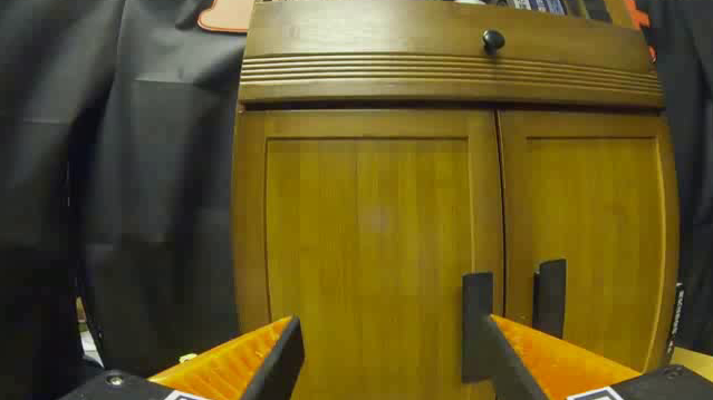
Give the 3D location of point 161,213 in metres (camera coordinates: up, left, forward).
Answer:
(-0.040, 0.380, 0.623)

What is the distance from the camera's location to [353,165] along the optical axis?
1.073ft

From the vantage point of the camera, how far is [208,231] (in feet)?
2.259

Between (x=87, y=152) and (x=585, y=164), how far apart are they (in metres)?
0.761

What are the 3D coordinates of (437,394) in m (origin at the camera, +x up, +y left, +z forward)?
(-0.239, -0.079, 0.321)

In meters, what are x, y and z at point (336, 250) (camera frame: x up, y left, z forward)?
(-0.053, 0.019, 0.325)

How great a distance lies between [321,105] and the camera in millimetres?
333

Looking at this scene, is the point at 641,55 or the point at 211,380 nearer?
the point at 211,380

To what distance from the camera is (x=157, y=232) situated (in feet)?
2.027

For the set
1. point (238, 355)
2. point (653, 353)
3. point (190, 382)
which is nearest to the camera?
point (190, 382)

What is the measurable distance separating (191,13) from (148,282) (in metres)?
0.662

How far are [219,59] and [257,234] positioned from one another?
21.87 inches

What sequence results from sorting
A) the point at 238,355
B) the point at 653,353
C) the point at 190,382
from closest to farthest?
the point at 190,382 < the point at 238,355 < the point at 653,353

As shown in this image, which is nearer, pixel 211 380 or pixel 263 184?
pixel 211 380

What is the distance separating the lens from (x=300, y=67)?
0.330m

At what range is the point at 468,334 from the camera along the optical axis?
302mm

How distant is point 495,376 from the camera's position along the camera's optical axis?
0.389ft

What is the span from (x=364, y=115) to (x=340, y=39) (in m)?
0.101

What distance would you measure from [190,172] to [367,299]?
50.8 centimetres

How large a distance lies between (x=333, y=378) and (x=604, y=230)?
33.4cm

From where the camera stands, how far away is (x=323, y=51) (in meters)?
0.333

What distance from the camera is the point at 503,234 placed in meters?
0.323
